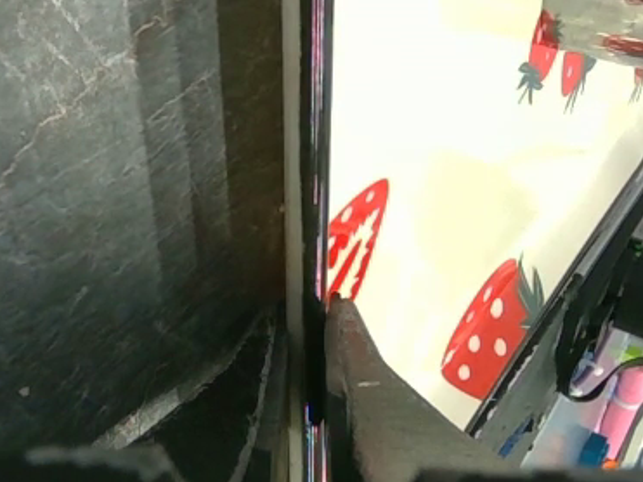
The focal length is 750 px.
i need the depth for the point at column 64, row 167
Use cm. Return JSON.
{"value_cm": 9}
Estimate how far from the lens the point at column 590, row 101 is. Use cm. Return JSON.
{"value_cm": 31}
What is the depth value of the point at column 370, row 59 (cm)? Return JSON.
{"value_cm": 14}
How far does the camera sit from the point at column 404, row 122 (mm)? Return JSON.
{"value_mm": 164}
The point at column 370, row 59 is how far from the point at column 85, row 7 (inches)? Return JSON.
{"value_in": 3}
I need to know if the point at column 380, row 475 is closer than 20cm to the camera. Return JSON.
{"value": true}
